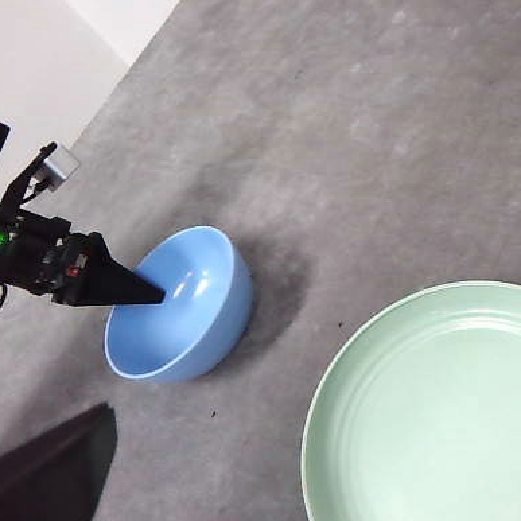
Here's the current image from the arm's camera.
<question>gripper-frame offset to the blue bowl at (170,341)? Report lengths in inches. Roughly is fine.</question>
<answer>6 in to the left / 7 in down / 14 in forward</answer>
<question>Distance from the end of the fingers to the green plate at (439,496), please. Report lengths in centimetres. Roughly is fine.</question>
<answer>26 cm</answer>
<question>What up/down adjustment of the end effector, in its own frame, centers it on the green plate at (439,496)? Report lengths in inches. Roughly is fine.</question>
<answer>7 in down</answer>
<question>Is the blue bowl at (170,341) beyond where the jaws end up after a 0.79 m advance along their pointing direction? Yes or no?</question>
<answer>No</answer>
